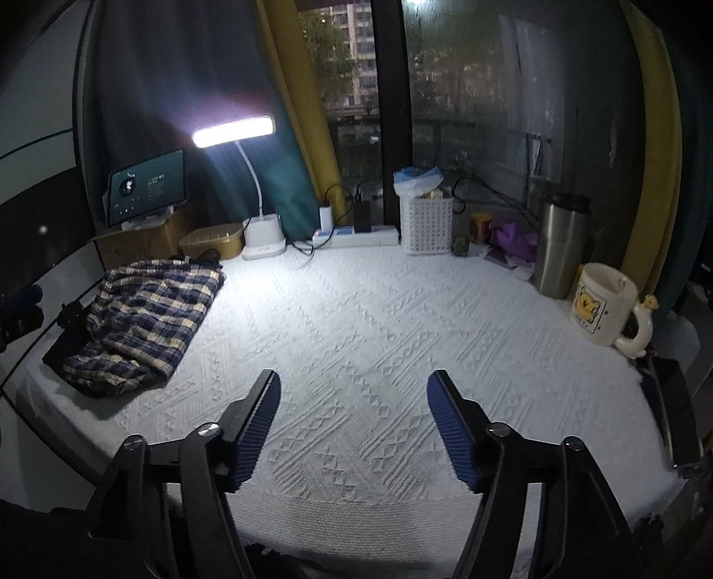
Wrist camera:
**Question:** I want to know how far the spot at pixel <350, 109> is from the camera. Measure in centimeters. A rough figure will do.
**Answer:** 51 centimeters

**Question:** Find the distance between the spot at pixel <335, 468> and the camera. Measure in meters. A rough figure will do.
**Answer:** 0.20 meters

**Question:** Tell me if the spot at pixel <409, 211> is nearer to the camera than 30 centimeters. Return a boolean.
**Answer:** false

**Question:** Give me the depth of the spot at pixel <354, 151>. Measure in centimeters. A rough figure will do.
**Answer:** 57 centimeters

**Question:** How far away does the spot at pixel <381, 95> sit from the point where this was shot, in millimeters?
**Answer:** 465 millimeters

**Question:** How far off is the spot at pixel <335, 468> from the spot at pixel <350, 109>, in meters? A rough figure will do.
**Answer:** 0.66 meters

